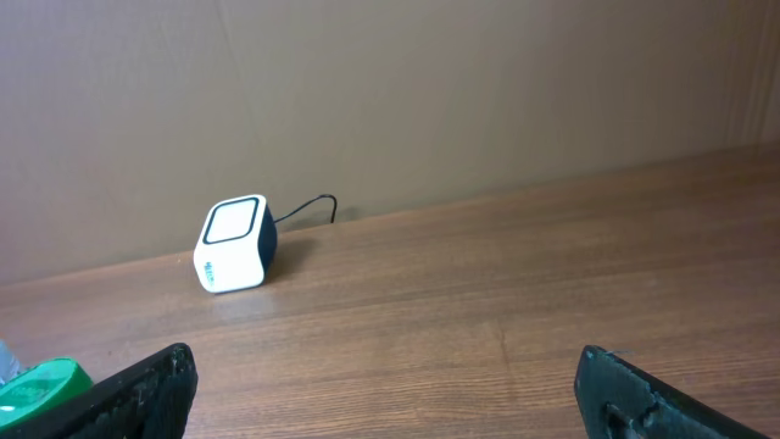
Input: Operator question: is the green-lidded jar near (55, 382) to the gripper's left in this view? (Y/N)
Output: Y
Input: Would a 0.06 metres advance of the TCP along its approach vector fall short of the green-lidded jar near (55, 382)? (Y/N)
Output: Y
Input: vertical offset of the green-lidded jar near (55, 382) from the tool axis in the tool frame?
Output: 0.160 metres down
